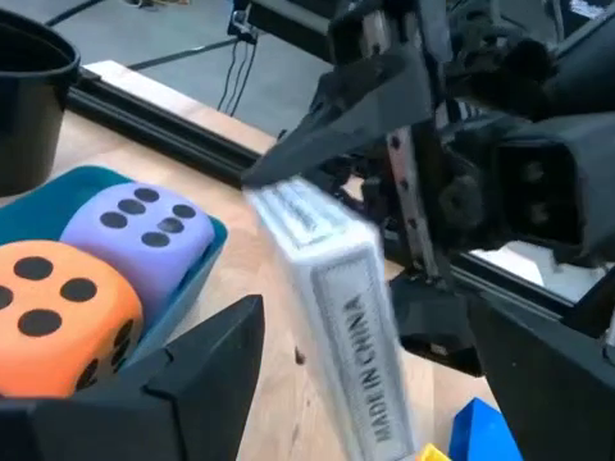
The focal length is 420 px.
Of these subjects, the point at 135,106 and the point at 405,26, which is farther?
the point at 135,106

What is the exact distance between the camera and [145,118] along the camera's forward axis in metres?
0.52

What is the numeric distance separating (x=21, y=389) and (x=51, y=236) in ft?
0.40

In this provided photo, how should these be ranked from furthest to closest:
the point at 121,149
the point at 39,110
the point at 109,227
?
the point at 121,149
the point at 39,110
the point at 109,227

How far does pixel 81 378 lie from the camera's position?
0.20 m

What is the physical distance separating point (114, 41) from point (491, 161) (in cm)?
306.5

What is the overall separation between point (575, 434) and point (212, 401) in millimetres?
61

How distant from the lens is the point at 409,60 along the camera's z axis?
0.15 metres

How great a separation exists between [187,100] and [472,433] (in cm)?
55.9

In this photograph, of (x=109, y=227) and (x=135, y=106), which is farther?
(x=135, y=106)

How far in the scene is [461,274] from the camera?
0.50m

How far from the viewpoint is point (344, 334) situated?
0.11 metres

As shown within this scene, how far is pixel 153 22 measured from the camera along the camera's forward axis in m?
3.24

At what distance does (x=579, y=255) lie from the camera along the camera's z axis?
14.6cm

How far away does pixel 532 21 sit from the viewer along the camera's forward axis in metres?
0.25

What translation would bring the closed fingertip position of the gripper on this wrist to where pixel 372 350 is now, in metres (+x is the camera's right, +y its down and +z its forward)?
(0.003, 0.013, 0.005)

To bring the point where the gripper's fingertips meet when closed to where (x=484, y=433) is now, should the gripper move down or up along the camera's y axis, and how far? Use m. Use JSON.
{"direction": "down", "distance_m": 0.133}

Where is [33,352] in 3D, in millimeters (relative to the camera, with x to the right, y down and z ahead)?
(-121, 54, 187)

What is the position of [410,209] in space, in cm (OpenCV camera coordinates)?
(4.8, -1.0, 19.1)

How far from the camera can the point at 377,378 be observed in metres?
0.12

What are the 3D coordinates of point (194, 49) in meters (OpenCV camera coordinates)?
(-0.822, -1.320, 3.068)

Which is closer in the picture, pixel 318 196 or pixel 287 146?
pixel 318 196

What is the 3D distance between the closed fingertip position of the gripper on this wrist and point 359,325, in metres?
0.006

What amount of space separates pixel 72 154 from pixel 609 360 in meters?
0.49

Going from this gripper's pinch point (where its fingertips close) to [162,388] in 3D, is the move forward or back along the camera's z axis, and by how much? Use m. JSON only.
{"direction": "back", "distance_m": 0.048}

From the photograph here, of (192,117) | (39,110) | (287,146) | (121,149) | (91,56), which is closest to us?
(287,146)

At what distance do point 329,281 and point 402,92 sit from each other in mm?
85
